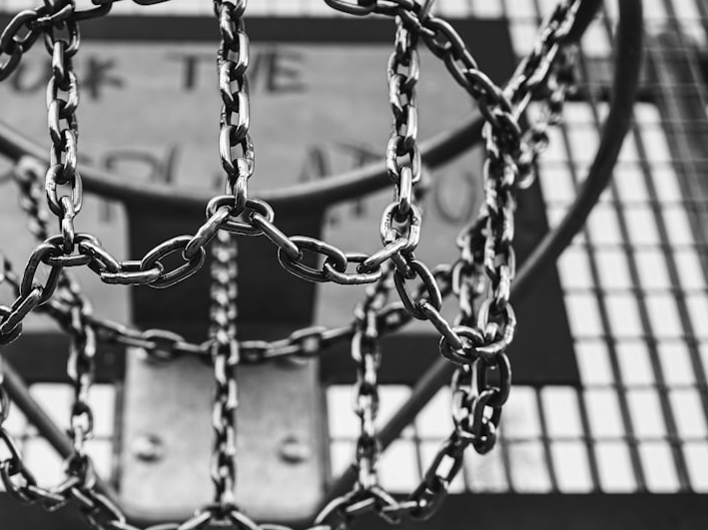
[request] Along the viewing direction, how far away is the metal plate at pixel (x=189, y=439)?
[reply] 39.6 inches
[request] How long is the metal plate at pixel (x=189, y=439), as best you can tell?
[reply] 5.3 inches
